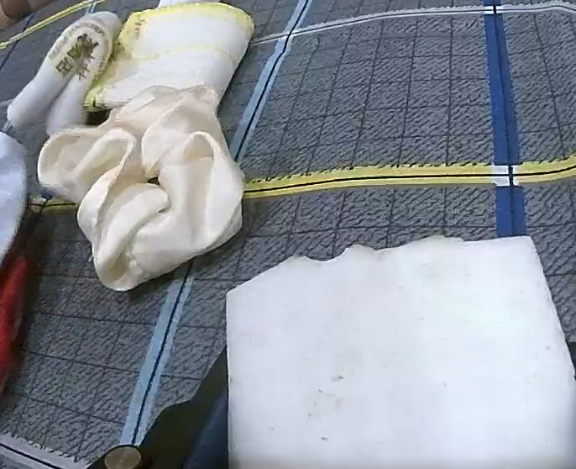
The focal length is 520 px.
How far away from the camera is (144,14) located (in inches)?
10.09

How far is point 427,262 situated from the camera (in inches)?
4.24

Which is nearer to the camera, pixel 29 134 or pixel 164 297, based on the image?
pixel 164 297

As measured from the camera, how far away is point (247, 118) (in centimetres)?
21.9

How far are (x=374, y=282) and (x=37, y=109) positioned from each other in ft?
0.667

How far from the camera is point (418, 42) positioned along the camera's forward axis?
0.700 feet

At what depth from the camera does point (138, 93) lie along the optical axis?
206mm

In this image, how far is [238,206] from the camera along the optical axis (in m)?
0.166

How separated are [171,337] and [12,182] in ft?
0.306

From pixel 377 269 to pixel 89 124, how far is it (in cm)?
19.0

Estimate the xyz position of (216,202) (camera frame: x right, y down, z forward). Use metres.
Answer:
(-0.023, -0.010, 0.167)

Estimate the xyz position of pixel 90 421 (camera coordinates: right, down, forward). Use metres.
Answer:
(-0.065, 0.058, 0.149)

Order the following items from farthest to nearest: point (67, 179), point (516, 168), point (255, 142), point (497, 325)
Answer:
point (255, 142) → point (67, 179) → point (516, 168) → point (497, 325)

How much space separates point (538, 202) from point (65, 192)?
162 mm

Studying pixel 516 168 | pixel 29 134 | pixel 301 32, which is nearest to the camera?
pixel 516 168

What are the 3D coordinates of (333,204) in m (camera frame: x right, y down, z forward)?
(0.015, -0.010, 0.169)

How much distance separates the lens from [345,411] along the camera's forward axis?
0.305 ft

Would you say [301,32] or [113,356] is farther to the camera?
[301,32]

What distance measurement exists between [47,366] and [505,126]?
0.605ft

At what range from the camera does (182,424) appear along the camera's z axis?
92mm

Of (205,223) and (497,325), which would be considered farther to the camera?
(205,223)

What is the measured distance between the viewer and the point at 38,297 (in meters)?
0.194

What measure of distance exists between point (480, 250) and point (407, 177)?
0.205 ft
